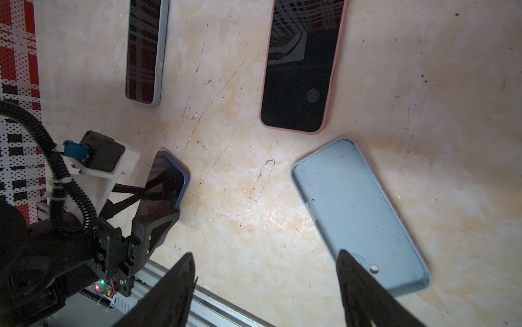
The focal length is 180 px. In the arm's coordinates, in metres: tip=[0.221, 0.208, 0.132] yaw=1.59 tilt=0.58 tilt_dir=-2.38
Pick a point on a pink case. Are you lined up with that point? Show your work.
Pink case: pixel (323, 126)
Going straight down, the gripper lands at: (305, 203)
Error right in the picture ≈ 0.018 m
Error up in the picture ≈ 0.077 m
Picture right, in the arm's axes = (cos(yaw), sin(yaw)) = (cos(1.59), sin(1.59)) = (-0.019, 1.000)
Picture up, in the arm's axes = (-sin(yaw), cos(yaw)) = (-1.000, -0.019)
Move = error right × picture right + error up × picture up = 0.018 × (-0.019, 1.000) + 0.077 × (-1.000, -0.019) = (-0.077, 0.017) m
Target = tip + move = (0.221, 0.208) + (-0.077, 0.017) = (0.144, 0.225) m
Length of the move = √((-0.077)² + 0.017²) = 0.079 m
Lined up (within 0.02 m)? 0.079 ≥ 0.02, so no
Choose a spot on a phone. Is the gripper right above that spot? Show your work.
Phone: pixel (307, 23)
Going straight down, the gripper lands at: (305, 203)
Error right in the picture ≈ 0.003 m
Error up in the picture ≈ 0.172 m
Picture right, in the arm's axes = (cos(yaw), sin(yaw)) = (cos(1.59), sin(1.59)) = (-0.019, 1.000)
Picture up, in the arm's axes = (-sin(yaw), cos(yaw)) = (-1.000, -0.019)
Move = error right × picture right + error up × picture up = 0.003 × (-0.019, 1.000) + 0.172 × (-1.000, -0.019) = (-0.172, 0.000) m
Target = tip + move = (0.221, 0.208) + (-0.172, 0.000) = (0.049, 0.208) m
Length of the move = √((-0.172)² + 0.000²) = 0.172 m
Lined up (within 0.02 m)? 0.172 ≥ 0.02, so no
